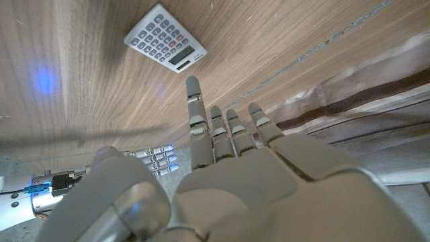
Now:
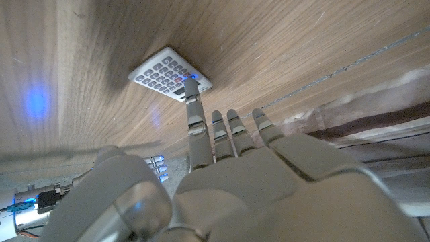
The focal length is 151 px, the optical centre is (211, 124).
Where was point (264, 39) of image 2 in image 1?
out of view
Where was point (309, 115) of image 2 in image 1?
[310, 94]
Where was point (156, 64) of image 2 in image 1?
[149, 23]
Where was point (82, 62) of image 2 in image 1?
[79, 24]
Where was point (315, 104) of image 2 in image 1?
[316, 80]
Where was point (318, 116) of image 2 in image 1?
[320, 93]
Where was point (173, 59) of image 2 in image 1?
[164, 17]
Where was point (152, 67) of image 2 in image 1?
[146, 28]
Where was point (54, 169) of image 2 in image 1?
[64, 159]
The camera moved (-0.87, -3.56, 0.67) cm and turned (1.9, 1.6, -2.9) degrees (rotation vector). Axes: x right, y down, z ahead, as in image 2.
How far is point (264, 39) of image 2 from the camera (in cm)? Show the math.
Same point in image 1: out of view, so can't triangulate
Depth by eye ≈ 15.0 cm
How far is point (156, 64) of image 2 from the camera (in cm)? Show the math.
Same point in image 1: (149, 23)
Lens distortion: small, but non-square pixels can throw off triangulation
Depth by eye ≈ 14.0 cm
